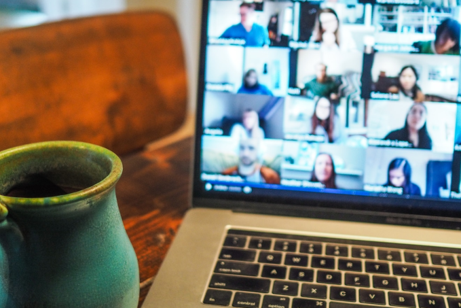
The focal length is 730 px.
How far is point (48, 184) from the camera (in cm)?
44.6
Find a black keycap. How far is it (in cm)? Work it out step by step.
Pixel: (240, 283)
Edge pixels: (210, 281), (269, 285)
Apparent size = √((269 - 210)² + (285 - 281)²) = 59 px
Real size ≈ 3.9 cm
Depth = focal length × real size / apparent size = 730 × 3.9 / 59 = 48.3 cm
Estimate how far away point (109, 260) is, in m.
0.412
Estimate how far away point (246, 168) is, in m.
0.567
